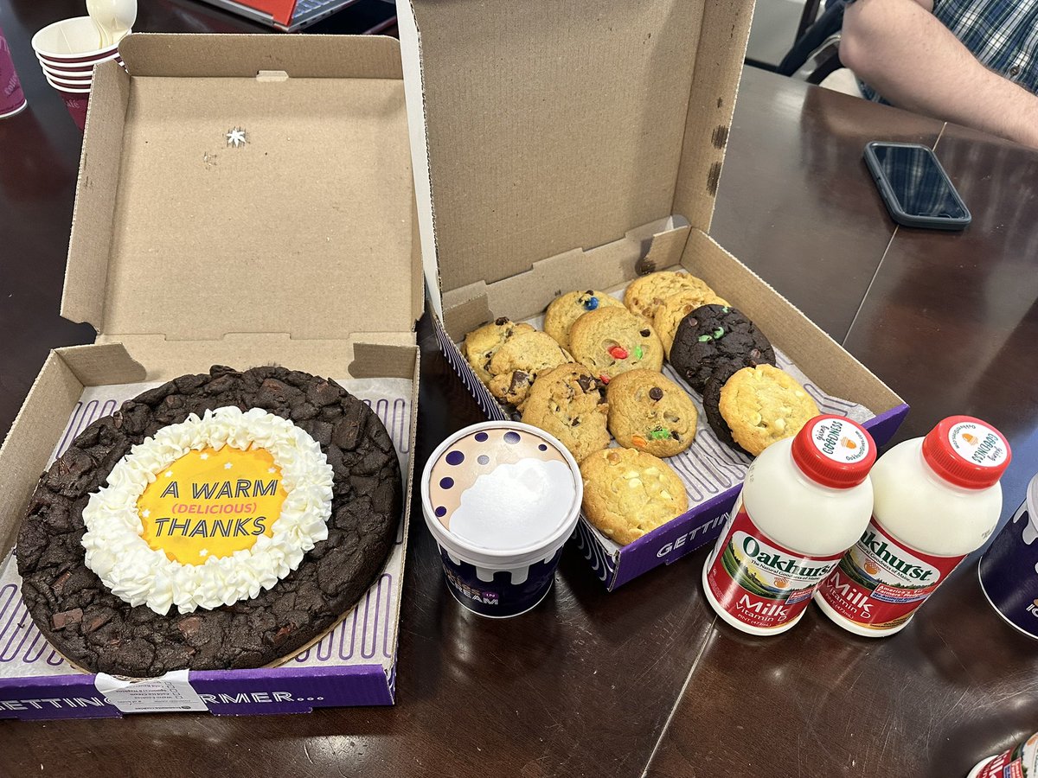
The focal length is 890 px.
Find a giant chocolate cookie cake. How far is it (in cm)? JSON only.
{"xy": [209, 523], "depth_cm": 59.0}
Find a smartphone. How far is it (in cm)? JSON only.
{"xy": [915, 186], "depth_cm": 93.0}
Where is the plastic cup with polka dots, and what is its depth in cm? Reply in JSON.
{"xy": [500, 513], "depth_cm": 52.9}
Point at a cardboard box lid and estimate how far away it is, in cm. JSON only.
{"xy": [248, 196], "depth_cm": 75.0}
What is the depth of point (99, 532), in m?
0.571
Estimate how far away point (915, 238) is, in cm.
88.3
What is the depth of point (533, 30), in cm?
64.4
